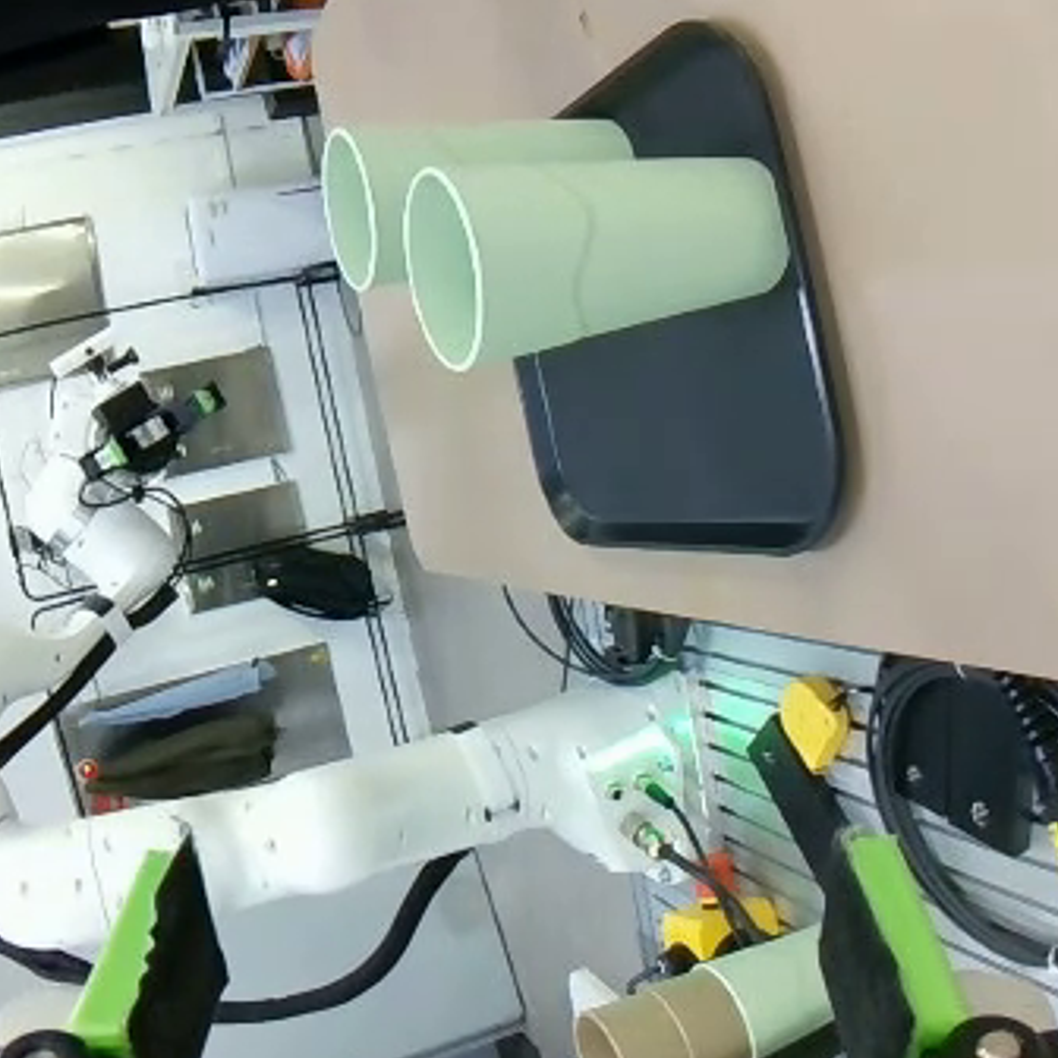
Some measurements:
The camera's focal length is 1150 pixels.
(1) I'd like the real length of the mint green cup seen at (527, 253), please. Measure in cm. Digits only.
Solution: 16.8
(2) Quick check: width of the mint green cup seen at (527, 253)? Measure in cm. Digits only.
Solution: 7.2
